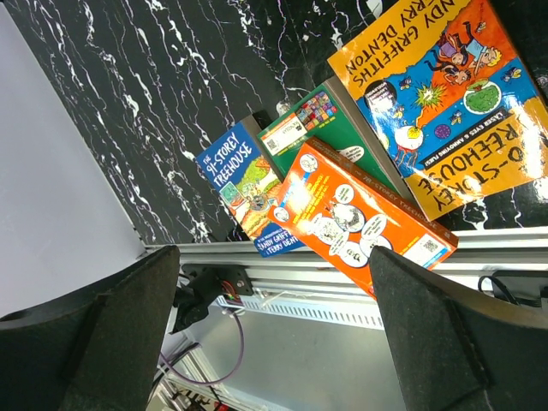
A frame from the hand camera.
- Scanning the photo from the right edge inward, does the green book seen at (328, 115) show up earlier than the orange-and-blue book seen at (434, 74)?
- No
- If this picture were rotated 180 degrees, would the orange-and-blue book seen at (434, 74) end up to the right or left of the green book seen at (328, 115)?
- Left
